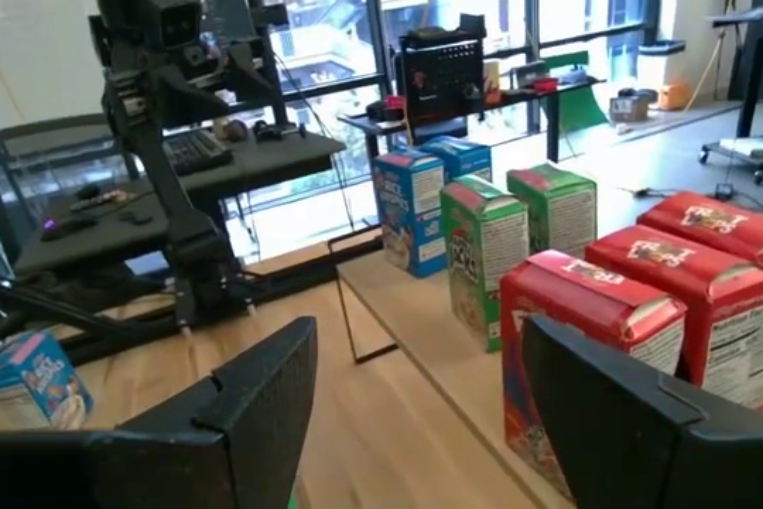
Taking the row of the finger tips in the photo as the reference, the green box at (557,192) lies above it.
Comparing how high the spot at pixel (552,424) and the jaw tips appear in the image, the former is lower.
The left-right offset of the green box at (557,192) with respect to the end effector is 12 cm to the right.
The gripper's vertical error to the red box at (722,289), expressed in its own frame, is 3 cm down.
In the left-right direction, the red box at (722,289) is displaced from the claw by 14 cm to the right.
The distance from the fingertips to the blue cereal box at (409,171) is 35 cm.
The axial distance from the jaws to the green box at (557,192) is 23 cm.
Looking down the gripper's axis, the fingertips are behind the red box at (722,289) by 9 cm.
